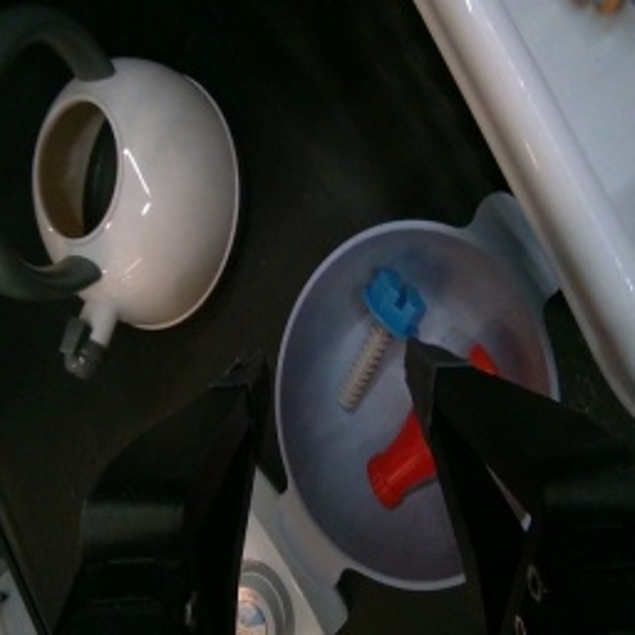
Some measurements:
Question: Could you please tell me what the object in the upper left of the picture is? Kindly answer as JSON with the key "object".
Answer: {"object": "kettle"}

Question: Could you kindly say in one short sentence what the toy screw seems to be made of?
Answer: It seems to be made of plastic.

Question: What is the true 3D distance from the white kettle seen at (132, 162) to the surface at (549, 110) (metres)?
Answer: 0.179m

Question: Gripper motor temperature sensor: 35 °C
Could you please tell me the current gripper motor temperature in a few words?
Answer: It is 35 °C.

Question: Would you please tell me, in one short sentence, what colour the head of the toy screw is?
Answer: The head of the toy screw is blue.

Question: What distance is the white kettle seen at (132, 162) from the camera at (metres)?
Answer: 0.192m

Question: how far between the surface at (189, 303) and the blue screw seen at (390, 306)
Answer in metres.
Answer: 0.121m

